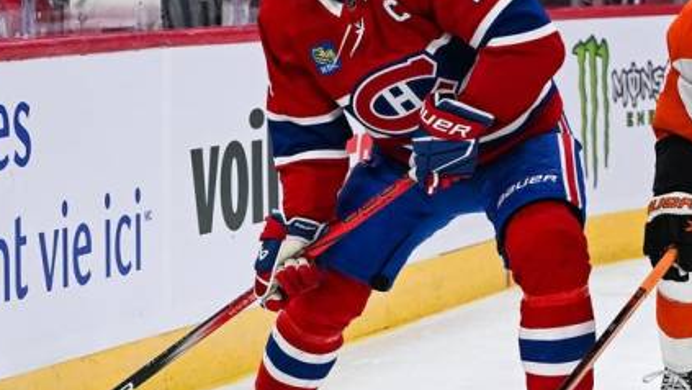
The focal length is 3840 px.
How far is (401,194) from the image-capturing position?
757 cm

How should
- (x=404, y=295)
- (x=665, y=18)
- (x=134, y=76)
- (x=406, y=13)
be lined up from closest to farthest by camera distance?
(x=406, y=13), (x=134, y=76), (x=404, y=295), (x=665, y=18)

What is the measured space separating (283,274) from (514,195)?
1.80 feet

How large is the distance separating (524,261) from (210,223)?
332 centimetres

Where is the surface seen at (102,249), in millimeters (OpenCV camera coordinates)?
(-604, 136, 9511)

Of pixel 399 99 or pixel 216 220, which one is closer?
pixel 399 99

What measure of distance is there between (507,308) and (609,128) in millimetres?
2188

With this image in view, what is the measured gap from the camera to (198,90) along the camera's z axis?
10.4m

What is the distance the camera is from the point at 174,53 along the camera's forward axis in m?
10.2

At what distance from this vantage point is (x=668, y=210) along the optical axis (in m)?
7.63

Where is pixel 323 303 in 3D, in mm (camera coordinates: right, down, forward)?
(-46, 220, 7754)

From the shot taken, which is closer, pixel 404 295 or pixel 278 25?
pixel 278 25

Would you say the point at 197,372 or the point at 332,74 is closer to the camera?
the point at 332,74

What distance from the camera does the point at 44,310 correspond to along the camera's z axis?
9.02 meters

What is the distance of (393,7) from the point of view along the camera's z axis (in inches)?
289

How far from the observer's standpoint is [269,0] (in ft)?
24.7

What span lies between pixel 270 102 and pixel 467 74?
45 cm

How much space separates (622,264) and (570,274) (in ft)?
24.1

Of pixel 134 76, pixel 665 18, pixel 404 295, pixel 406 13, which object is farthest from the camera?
pixel 665 18

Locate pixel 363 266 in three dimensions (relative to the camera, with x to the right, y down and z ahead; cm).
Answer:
(4, 14, 764)

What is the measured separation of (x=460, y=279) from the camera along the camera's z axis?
42.2ft

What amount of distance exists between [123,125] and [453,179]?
7.74 ft

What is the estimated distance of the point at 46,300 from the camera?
356 inches
